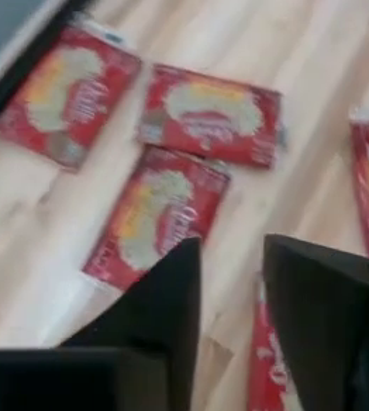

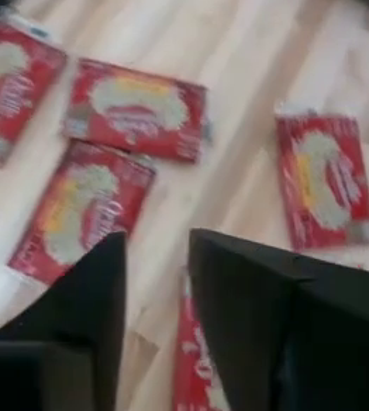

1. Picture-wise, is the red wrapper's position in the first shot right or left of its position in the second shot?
Right.
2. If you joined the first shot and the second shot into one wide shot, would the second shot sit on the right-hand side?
Yes.
